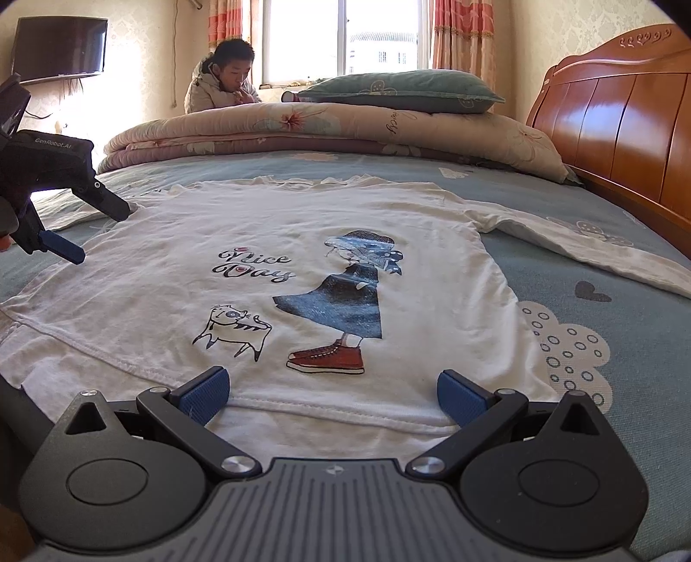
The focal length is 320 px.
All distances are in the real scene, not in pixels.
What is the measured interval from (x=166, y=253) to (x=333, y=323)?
0.20 m

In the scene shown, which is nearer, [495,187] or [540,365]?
[540,365]

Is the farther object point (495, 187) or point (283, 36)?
point (283, 36)

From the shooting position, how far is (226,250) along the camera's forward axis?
0.28 meters

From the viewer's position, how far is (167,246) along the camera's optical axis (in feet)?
0.97

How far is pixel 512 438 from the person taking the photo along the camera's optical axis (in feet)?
0.25

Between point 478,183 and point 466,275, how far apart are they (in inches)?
16.83

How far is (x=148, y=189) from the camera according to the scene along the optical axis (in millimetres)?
584

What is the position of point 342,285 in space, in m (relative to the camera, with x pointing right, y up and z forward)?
(0.006, 0.008, 0.225)

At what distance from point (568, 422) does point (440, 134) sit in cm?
97.9

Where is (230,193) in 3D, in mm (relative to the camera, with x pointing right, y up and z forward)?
(-170, 169, 488)

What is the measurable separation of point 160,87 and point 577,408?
2.95 m

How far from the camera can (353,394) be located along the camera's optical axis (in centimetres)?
14.5

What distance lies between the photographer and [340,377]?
154mm

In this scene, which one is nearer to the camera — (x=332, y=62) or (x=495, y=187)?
(x=495, y=187)

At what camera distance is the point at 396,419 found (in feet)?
0.43

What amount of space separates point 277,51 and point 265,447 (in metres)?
3.06

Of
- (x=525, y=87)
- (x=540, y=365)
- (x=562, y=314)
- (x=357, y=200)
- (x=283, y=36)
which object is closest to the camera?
(x=540, y=365)

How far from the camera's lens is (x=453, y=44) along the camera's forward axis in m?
1.72

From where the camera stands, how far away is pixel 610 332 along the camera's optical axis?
0.17m

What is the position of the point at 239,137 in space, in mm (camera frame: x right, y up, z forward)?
(-340, 570, 1019)

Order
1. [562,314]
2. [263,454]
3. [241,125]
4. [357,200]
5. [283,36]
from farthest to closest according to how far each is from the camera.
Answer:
[283,36] > [241,125] > [357,200] > [562,314] > [263,454]

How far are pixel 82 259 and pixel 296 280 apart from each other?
230 millimetres
